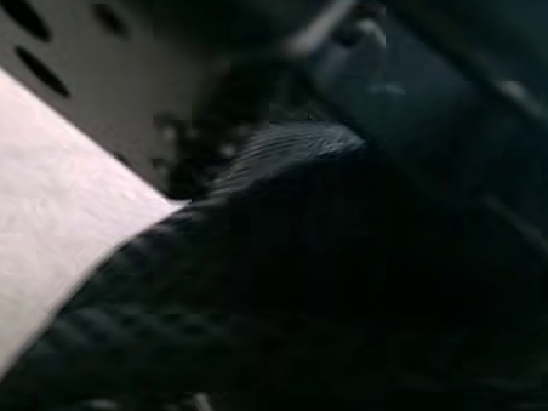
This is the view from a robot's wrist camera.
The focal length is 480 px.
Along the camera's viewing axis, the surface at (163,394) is 6.3 centimeters out.
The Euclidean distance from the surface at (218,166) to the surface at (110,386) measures 3.3 centimeters.
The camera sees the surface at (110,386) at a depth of 6.2 centimeters.
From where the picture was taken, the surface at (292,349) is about 6.5 centimeters away.
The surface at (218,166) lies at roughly 6.5 centimeters from the camera.
